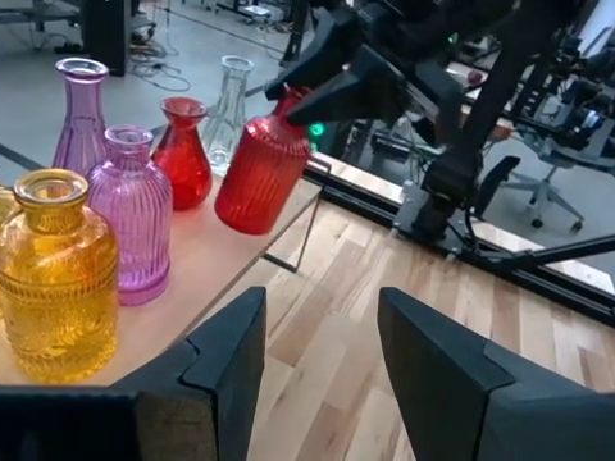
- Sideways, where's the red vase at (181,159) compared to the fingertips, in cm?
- left by 11.9 cm
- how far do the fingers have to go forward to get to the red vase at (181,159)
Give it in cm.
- 31.0 cm
